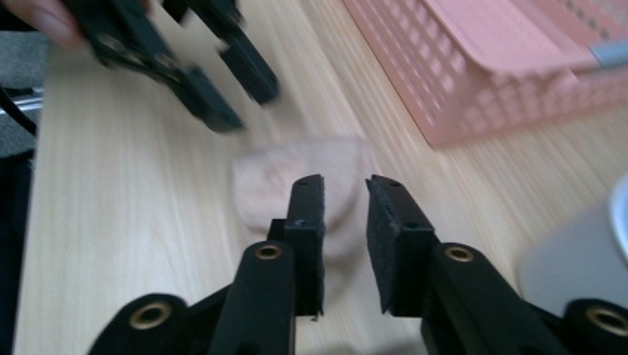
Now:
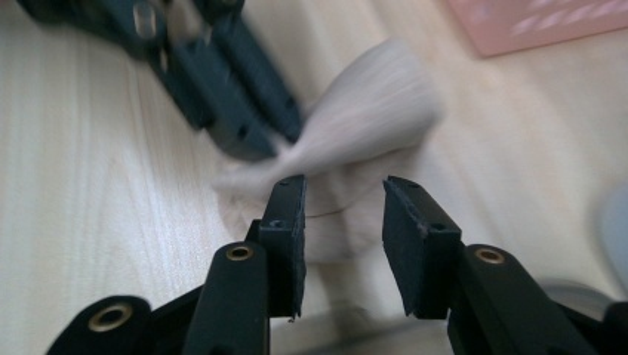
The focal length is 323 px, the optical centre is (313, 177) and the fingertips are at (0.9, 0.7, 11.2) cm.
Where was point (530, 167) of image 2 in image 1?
[471, 233]
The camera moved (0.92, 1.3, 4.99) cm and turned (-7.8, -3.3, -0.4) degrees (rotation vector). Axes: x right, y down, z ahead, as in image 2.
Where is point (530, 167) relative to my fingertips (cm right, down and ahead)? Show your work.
Same point in image 1: (471, 233)
Lens distortion: small
Corrected for the turn = (471, 233) rotated by (7.8, 3.3, 0.4) degrees = (492, 191)
Shift in x = 492 − 530 = -38 px
Pixels from centre = 492 − 313 = 179 px
Depth = (focal length × move right − pixels from centre × move ahead) ÷ shift = (323 × 0.92 − 179 × 4.99) ÷ (-38) = (297.16 − 893.21) ÷ (-38) = -596.05 ÷ (-38) = 15.7 cm
Right of the camera ≈ 10.7 cm
Down from the camera ≈ -0.5 cm
From the fingertips = (right, down, depth) − fingertips = (10.7, -0.5, 15.7) − (0.9, 0.7, 11.2) = (9.8, -1.2, 4.5) cm
Between the fingers? no
